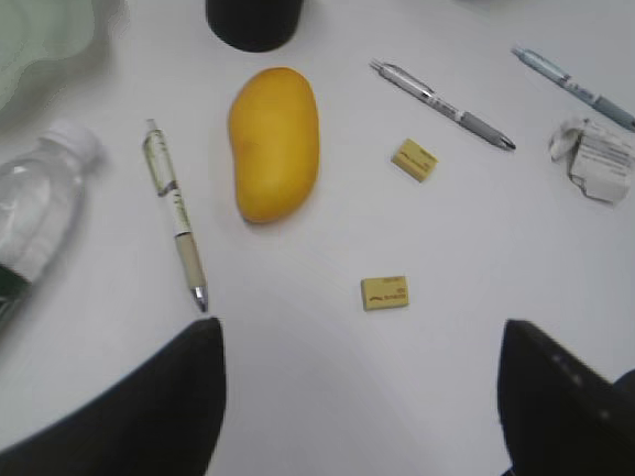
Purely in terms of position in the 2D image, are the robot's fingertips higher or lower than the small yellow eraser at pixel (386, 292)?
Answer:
In the 2D image, the robot's fingertips appear lower than the small yellow eraser at pixel (386, 292).
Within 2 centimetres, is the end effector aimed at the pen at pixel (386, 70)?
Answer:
No
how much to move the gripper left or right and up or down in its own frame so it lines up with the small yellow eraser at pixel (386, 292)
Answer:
Move the gripper 2.3 centimetres right and 11.5 centimetres down.
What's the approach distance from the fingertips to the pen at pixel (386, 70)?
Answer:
Close to 37.3 centimetres.
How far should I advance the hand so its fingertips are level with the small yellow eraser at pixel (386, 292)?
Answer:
24.0 centimetres ahead.
